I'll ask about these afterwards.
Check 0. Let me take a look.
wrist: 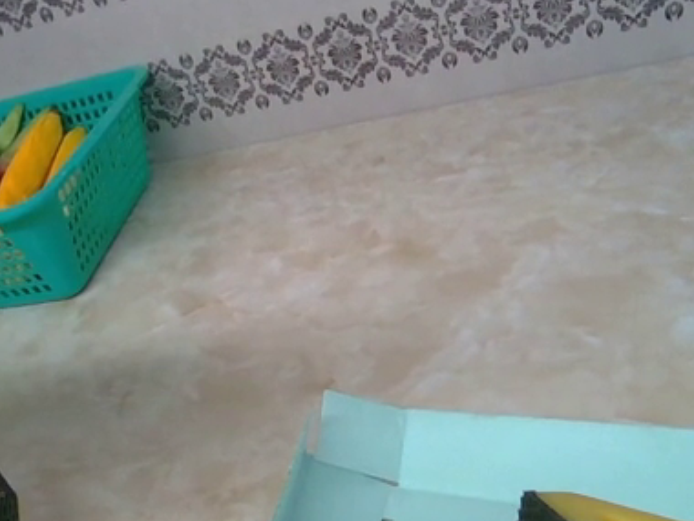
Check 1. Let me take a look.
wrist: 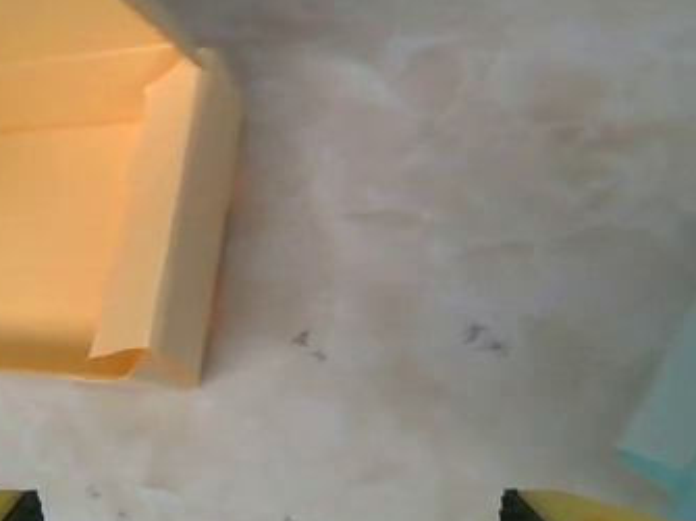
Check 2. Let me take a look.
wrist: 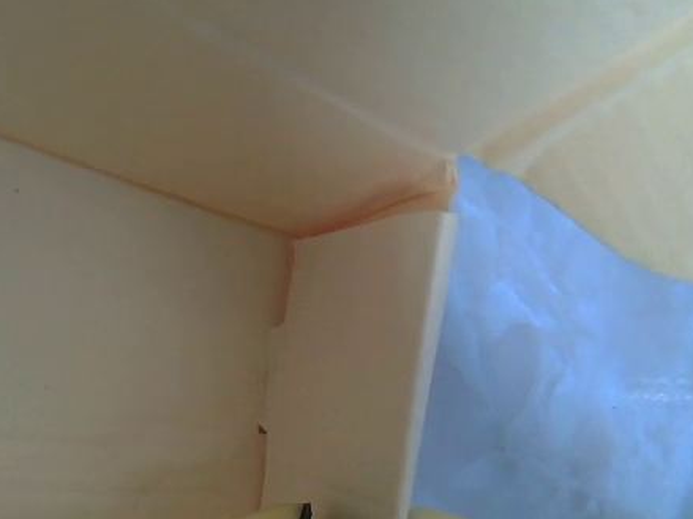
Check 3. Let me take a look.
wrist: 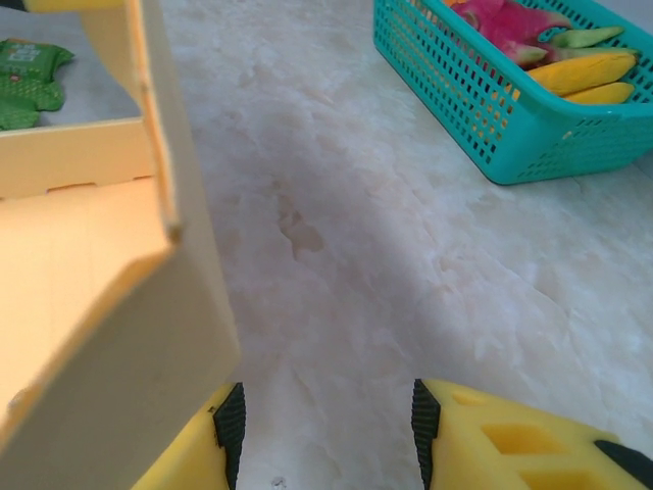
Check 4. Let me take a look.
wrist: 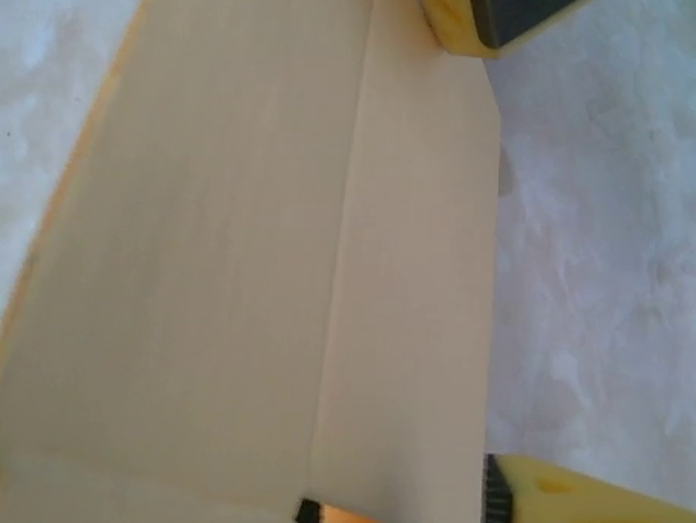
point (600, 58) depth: 30.3 centimetres
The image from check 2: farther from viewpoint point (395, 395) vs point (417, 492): Point (417, 492)
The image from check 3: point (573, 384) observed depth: 25.9 centimetres
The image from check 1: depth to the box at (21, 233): 30.0 centimetres
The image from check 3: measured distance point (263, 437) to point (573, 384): 20.1 centimetres
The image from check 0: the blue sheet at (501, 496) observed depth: 33.0 centimetres
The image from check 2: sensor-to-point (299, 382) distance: 10.7 centimetres
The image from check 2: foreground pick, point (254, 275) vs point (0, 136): Point (0, 136)
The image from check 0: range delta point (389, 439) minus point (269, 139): -35.6 centimetres
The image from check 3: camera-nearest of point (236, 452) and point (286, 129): Point (236, 452)
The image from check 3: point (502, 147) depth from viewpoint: 34.6 centimetres
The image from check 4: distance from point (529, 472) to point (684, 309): 24.2 centimetres
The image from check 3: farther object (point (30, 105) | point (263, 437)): Point (30, 105)
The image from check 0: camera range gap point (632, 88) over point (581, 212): 11.8 centimetres
